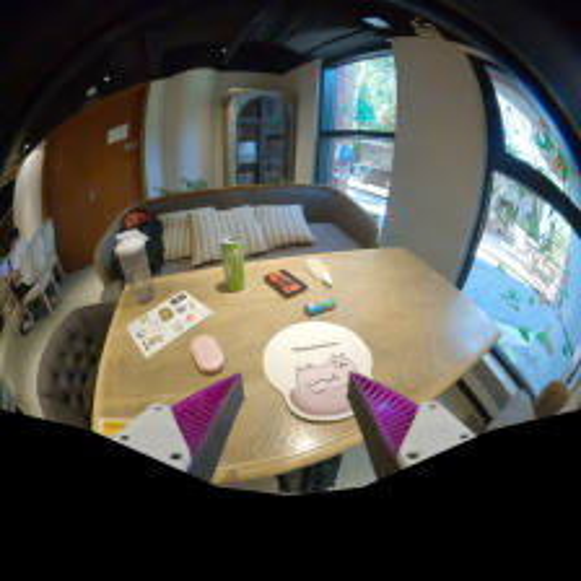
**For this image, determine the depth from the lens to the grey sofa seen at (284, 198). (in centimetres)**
Roughly 164.2 cm

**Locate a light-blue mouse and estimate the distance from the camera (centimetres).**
Not in this picture

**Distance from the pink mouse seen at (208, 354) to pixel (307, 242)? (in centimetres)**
Roughly 110.5 cm

